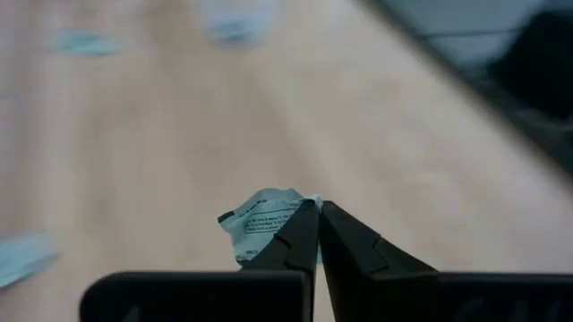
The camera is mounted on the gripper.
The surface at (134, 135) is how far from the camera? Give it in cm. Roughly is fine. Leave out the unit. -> 28
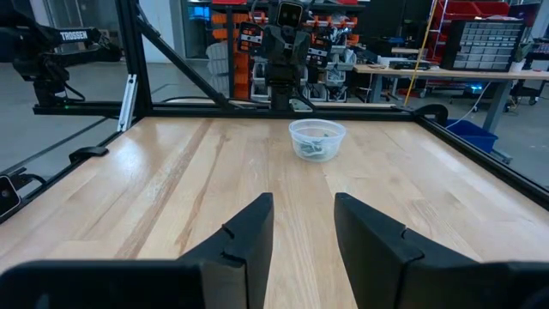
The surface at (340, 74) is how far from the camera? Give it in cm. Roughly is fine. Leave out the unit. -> 216
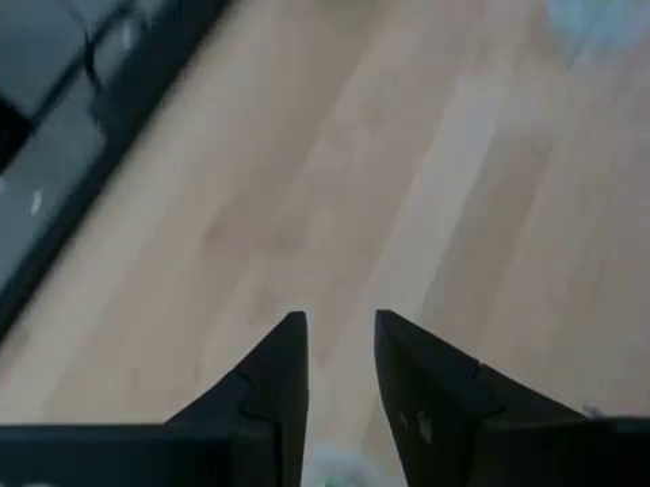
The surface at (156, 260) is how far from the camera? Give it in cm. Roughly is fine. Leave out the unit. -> 36
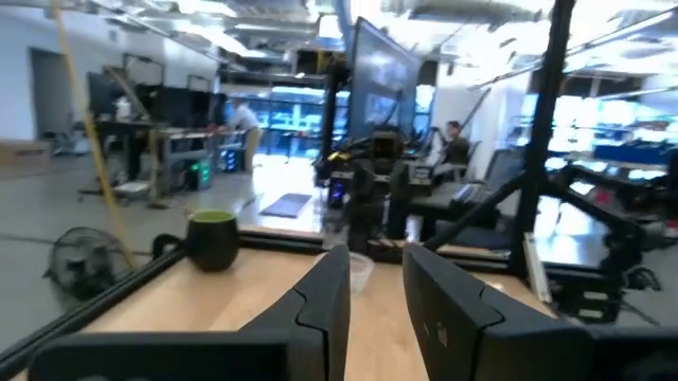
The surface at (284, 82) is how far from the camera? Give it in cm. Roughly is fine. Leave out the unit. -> 530
